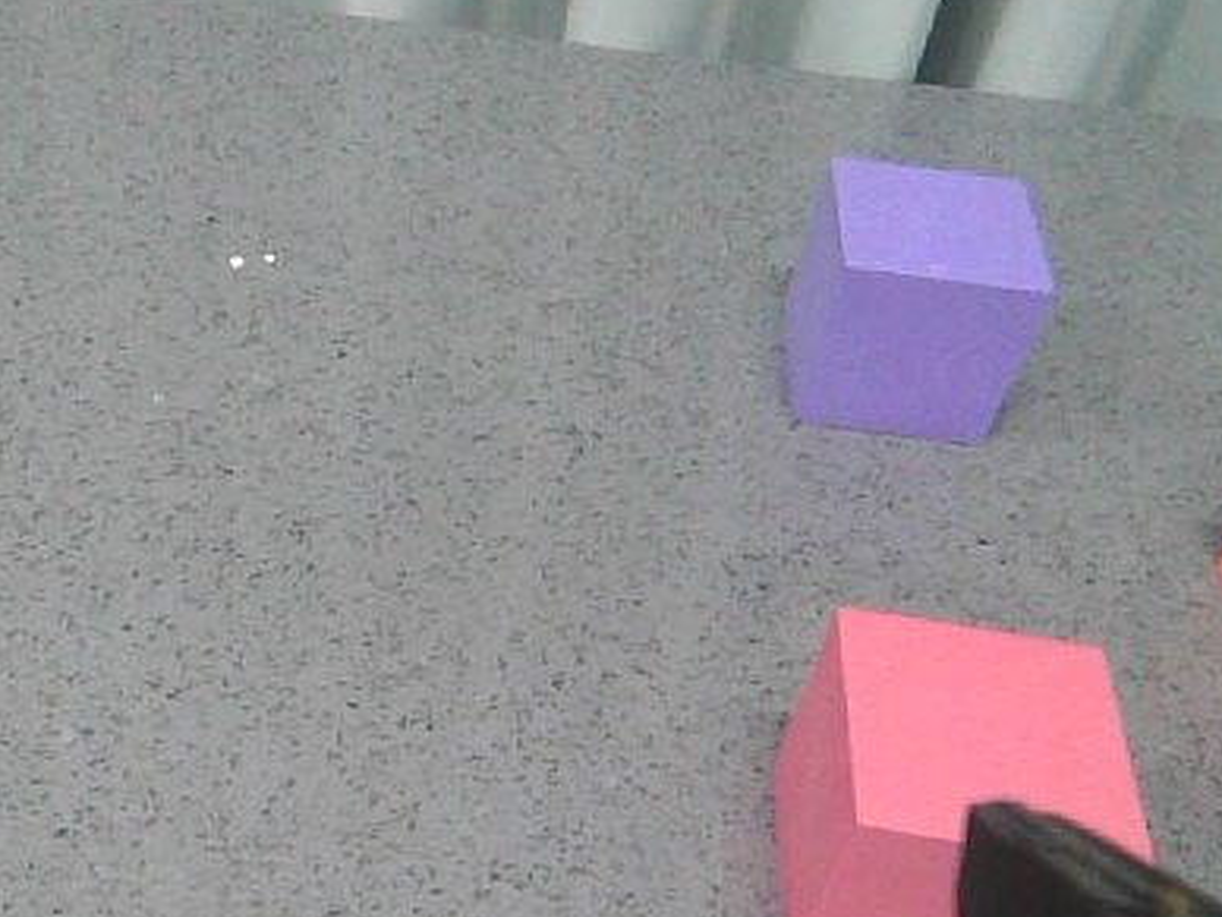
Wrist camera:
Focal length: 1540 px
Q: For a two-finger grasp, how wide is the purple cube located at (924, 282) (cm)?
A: 8
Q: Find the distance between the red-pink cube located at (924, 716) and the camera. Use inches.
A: 13
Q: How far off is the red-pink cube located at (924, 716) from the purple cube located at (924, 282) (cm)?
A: 16
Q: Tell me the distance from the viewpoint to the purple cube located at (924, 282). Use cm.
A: 44
